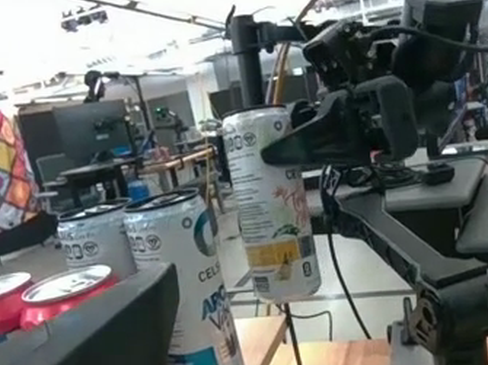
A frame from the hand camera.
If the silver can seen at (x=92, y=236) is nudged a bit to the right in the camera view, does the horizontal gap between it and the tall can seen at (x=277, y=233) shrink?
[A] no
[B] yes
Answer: B
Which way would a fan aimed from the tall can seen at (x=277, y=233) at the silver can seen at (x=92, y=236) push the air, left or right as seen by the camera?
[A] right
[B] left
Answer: B
